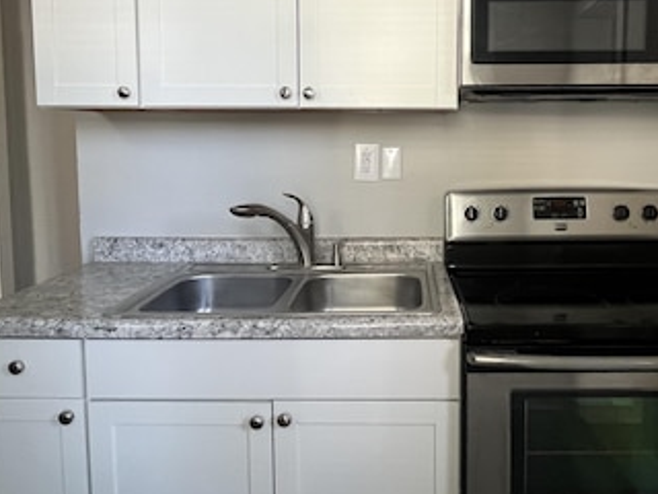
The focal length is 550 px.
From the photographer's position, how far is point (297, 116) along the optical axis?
6.18ft

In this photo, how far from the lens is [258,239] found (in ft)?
6.45

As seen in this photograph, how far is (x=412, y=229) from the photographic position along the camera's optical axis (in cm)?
192

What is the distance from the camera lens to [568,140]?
70.1 inches

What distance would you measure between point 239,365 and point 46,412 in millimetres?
477

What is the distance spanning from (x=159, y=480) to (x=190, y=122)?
1.10 m

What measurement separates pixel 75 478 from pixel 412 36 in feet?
4.67

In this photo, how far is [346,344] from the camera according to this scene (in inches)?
53.1

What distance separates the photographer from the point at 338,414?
138 cm

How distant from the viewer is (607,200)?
167 centimetres

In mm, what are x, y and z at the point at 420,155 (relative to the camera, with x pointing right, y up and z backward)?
(324, 323, -1861)

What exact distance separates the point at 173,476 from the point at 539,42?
1455 mm

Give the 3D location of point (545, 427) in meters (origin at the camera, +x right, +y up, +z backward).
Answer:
(0.50, -0.41, -1.26)

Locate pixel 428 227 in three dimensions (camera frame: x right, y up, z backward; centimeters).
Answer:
(36, 8, -191)

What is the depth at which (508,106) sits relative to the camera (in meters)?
1.78

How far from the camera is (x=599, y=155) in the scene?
5.83 ft

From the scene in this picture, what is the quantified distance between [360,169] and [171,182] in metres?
0.66

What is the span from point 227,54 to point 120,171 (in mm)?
668

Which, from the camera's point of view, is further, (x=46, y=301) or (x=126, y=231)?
(x=126, y=231)

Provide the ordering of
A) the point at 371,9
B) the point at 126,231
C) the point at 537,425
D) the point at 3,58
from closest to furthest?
the point at 537,425 → the point at 371,9 → the point at 126,231 → the point at 3,58

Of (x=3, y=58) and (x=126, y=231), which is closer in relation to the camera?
(x=126, y=231)

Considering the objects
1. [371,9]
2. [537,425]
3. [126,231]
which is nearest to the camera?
[537,425]
